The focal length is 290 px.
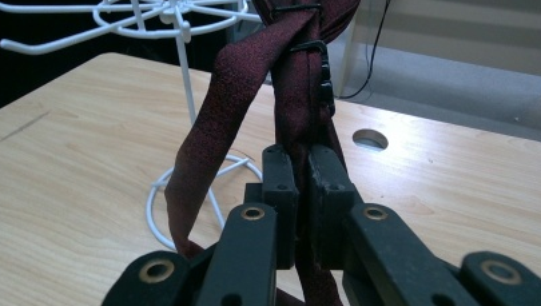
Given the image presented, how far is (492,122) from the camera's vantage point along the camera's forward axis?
61.14 inches

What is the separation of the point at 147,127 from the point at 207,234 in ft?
0.680

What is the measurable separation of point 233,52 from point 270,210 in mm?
48

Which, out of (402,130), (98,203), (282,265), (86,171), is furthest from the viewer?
(402,130)

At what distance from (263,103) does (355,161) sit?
177mm

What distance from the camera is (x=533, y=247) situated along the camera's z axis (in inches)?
11.45

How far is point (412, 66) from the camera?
2006 millimetres

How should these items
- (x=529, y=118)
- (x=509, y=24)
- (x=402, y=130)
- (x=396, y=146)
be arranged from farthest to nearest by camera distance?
(x=529, y=118), (x=509, y=24), (x=402, y=130), (x=396, y=146)

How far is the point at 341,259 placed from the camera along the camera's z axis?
8.1 centimetres

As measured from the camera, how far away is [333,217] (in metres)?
0.078

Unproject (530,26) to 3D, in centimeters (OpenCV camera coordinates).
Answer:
(106.8, -52.1, 117.4)

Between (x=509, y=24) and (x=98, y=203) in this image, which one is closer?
(x=98, y=203)

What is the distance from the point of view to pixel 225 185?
34.5 centimetres

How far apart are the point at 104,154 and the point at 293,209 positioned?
376 millimetres

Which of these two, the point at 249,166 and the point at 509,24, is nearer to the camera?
the point at 249,166

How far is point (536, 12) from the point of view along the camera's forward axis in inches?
44.99

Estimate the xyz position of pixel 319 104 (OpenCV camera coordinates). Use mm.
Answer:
(17, -17, 100)

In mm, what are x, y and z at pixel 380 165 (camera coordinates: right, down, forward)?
(142, 15, 373)

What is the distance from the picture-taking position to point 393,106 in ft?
5.435

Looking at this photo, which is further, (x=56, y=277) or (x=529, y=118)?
(x=529, y=118)

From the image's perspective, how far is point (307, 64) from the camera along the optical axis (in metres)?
0.097

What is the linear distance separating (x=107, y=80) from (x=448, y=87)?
1.936 m

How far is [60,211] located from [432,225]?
40.2cm
